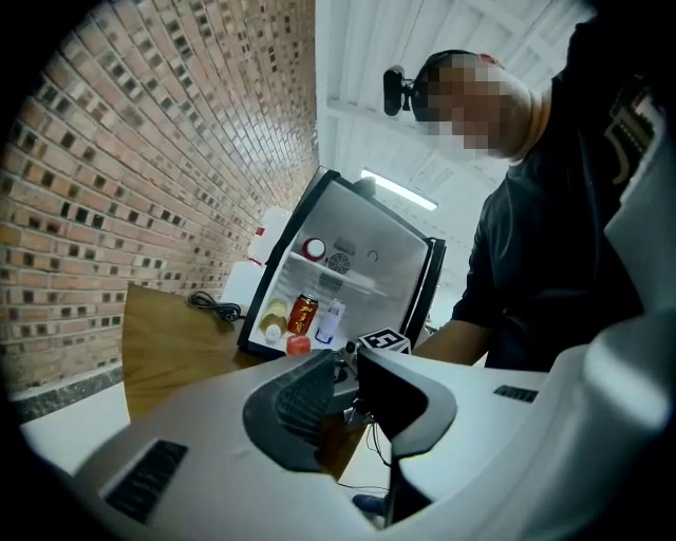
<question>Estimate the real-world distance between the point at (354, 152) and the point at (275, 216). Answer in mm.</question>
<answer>2039 mm.</answer>
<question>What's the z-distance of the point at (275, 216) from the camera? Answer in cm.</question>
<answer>107.5 cm.</answer>
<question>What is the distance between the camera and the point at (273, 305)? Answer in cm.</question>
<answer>36.8 cm.</answer>
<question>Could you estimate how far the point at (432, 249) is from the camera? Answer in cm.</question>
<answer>52.4 cm.</answer>
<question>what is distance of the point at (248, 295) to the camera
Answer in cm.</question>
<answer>96.1 cm.</answer>
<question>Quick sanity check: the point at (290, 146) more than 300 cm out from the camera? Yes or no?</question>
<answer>No.</answer>
